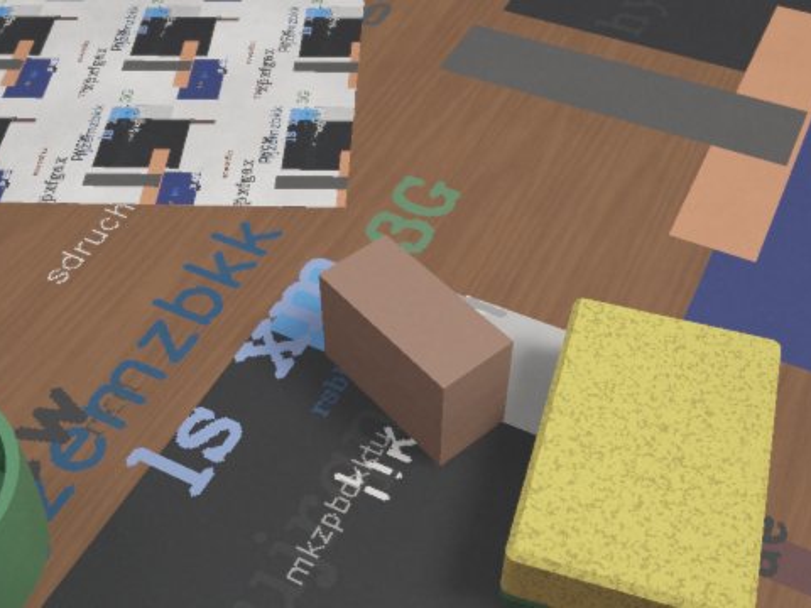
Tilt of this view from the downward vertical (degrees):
42
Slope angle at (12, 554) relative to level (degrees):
89
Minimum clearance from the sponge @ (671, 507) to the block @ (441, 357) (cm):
1.3
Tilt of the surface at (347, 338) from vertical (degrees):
0
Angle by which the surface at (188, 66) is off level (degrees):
0
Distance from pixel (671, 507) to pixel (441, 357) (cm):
7.3
